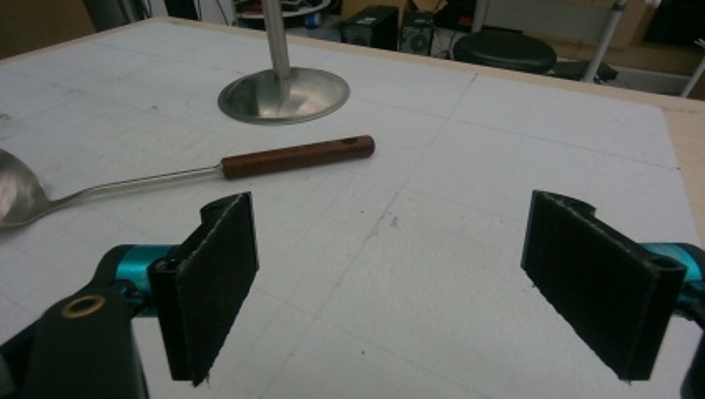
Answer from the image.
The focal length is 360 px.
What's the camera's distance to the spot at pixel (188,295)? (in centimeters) 6.6 cm or so.
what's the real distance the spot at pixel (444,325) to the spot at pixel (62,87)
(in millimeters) Just about 520 mm.
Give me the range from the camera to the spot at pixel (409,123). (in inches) Depth: 14.1 in.
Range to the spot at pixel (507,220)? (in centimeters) Its depth is about 25.2 cm.
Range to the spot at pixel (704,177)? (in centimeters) It's 28.6 cm away.
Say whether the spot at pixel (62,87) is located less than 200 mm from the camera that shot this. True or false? False.
